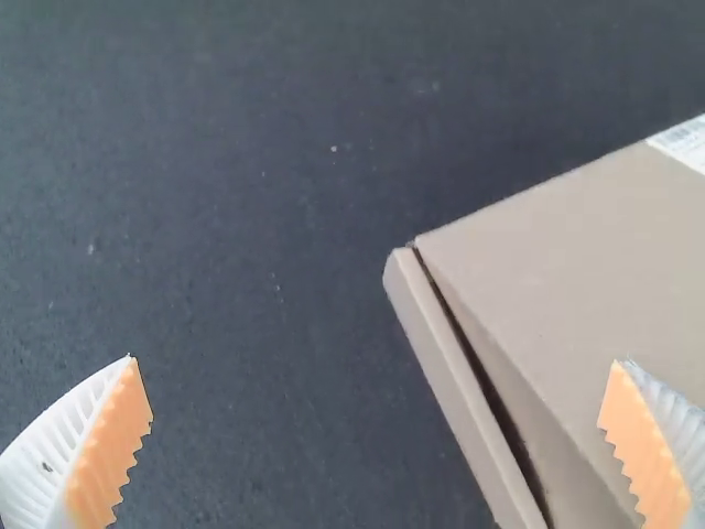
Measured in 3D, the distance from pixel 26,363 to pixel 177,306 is 4in.
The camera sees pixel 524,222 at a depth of 7in.
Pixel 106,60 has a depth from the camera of 11in.
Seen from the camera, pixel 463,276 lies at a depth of 7in.
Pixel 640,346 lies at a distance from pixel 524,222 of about 2in.
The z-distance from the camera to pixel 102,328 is 10in.
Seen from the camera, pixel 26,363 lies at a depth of 10in.
